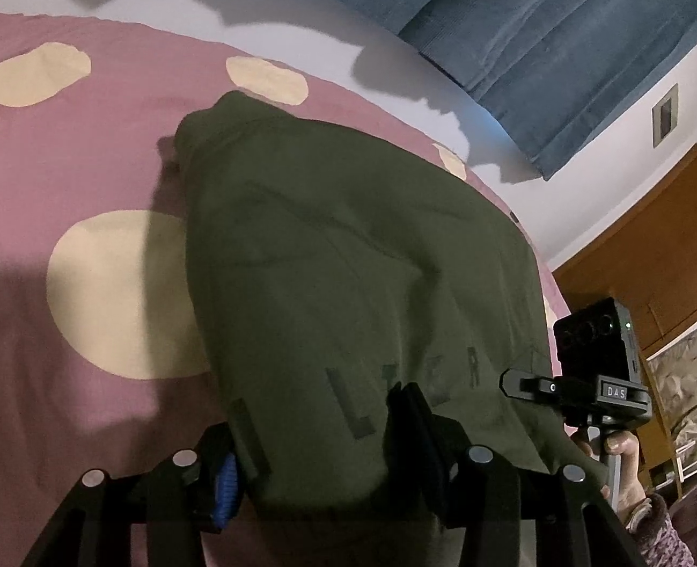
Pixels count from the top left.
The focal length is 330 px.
Tell me how far into the scene the point at [579, 281] sits, measured from the camera.
172.7 cm
For the point at [494, 108] and the point at [99, 251], which is farther from the camera?
the point at [494, 108]
Please tell me the depth of the point at [470, 86] as seen from the camera.
57.8 cm
From where the camera sits, does the point at [467, 174] lie nearer than the point at [274, 102]? Answer yes or no.
no
